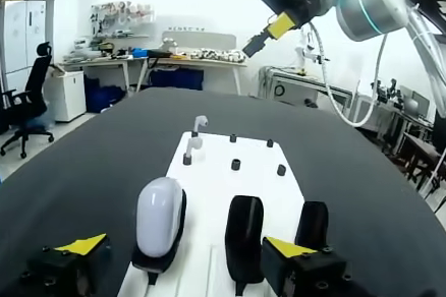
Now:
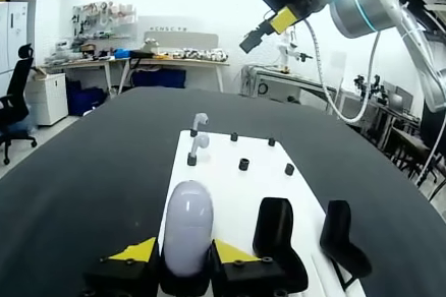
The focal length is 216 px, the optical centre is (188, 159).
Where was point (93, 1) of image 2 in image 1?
[111, 1]
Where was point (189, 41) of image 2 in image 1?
[207, 41]
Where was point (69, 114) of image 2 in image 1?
[87, 111]
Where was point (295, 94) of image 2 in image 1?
[313, 96]
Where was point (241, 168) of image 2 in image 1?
[233, 168]
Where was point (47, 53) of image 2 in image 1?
[66, 51]
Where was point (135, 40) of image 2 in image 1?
[154, 39]
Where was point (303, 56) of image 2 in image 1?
[320, 58]
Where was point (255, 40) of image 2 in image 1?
[258, 44]
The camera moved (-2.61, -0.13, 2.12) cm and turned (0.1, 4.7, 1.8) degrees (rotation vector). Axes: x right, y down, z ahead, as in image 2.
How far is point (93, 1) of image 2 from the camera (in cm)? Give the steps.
Match in image 1: (111, 1)
Lens distortion: too large to triangulate
Estimated depth ≈ 248.1 cm
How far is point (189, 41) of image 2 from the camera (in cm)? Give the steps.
Match in image 1: (207, 41)
Lens distortion: too large to triangulate
Estimated depth ≈ 268.5 cm
